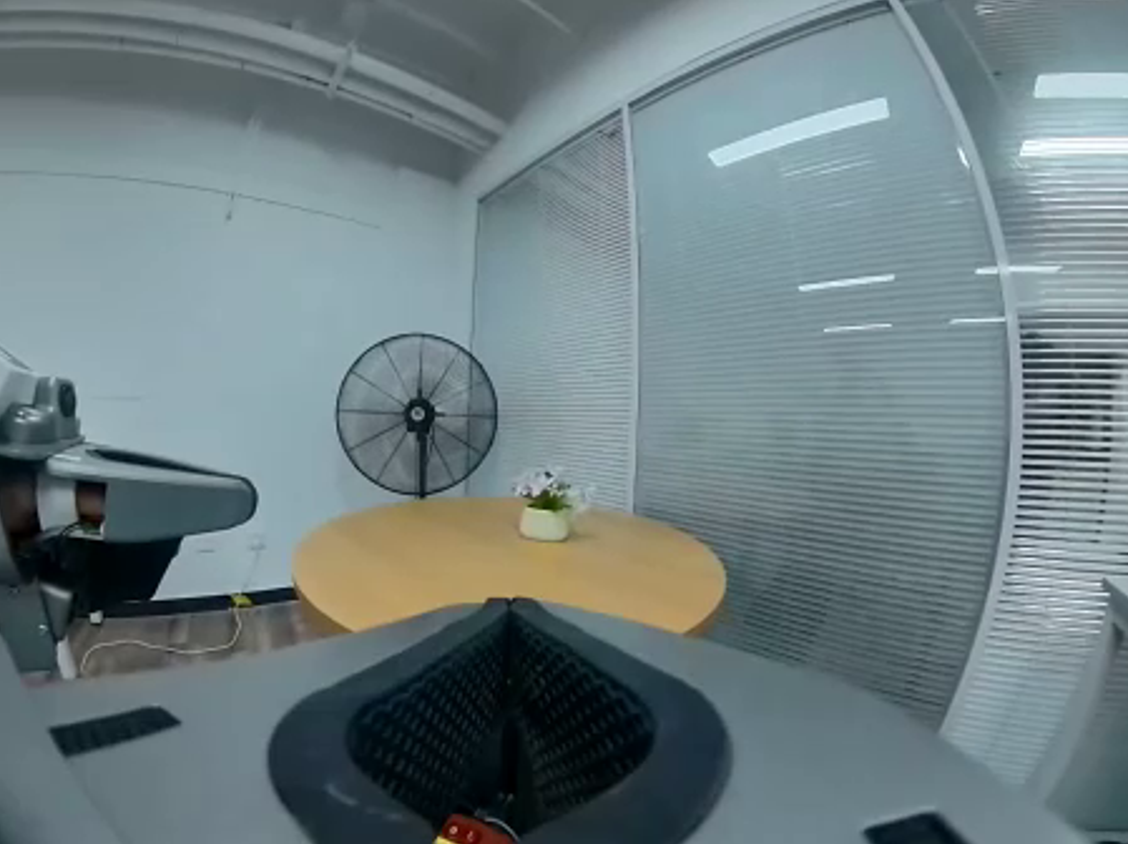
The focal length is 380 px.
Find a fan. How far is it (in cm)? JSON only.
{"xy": [415, 410], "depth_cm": 181.1}
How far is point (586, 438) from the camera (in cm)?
146.5
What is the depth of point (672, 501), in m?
1.178
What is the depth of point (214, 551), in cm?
155.1
